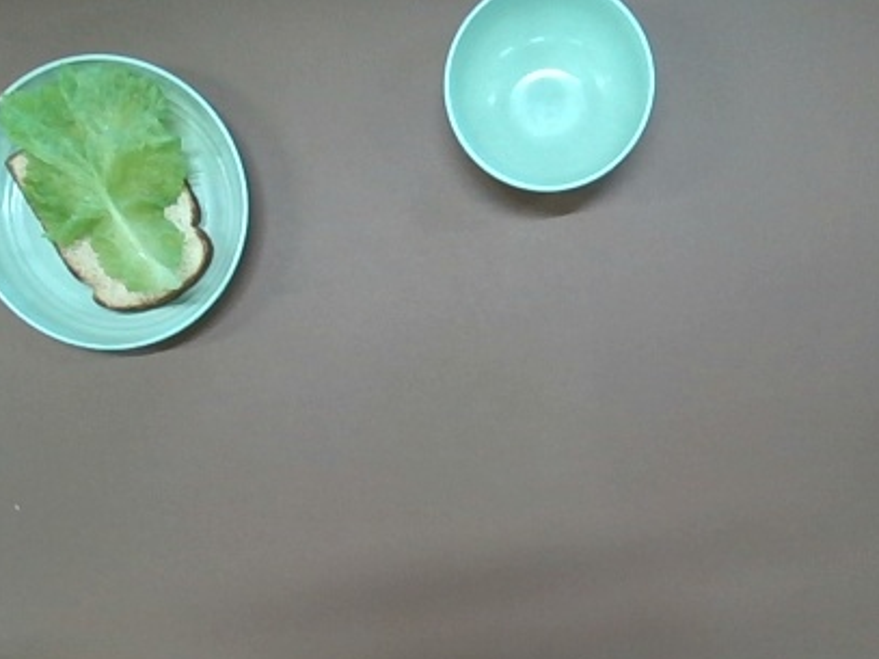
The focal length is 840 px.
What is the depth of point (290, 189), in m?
0.596
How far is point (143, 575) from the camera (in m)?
0.627
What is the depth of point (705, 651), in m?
0.626
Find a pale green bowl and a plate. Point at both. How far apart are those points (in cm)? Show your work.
Pale green bowl: pixel (549, 59), depth ≈ 57.0 cm
Plate: pixel (22, 264), depth ≈ 58.9 cm
Gap in the image plane ≈ 39.6 cm
Depth gap = 58.9 - 57.0 = 1.9 cm
Total distance = sqrt(gap in the image plane^2 + depth gap^2) = sqrt(39.6^2 + 1.9^2) = 39.6 cm
